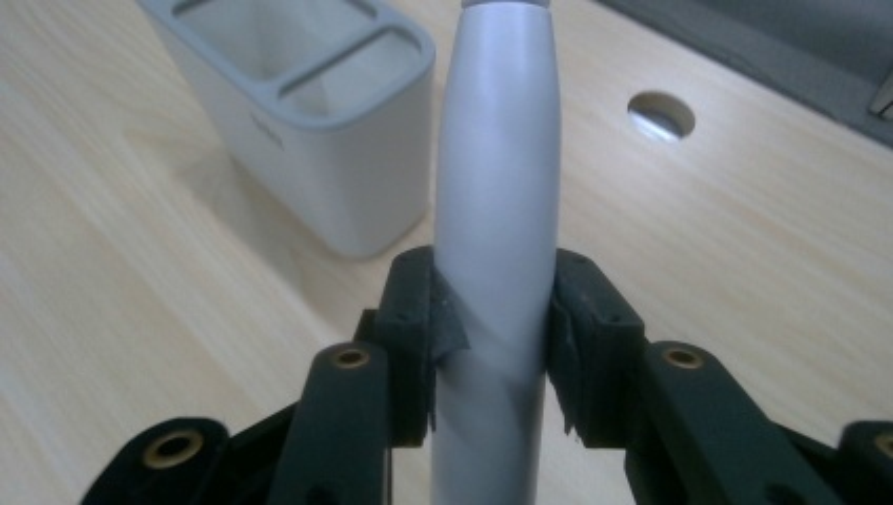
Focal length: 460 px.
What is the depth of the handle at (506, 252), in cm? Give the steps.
True size ≈ 2.3 cm
Edge pixels: (434, 250), (554, 254)
Size in pixels = √((554 - 434)² + (254 - 250)²) = 120 px
Depth = focal length · true size / size in pixels = 460 · 2.3 / 120 = 8.8 cm
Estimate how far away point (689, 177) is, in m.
0.31
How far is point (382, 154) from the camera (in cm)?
20.0
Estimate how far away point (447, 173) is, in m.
0.09
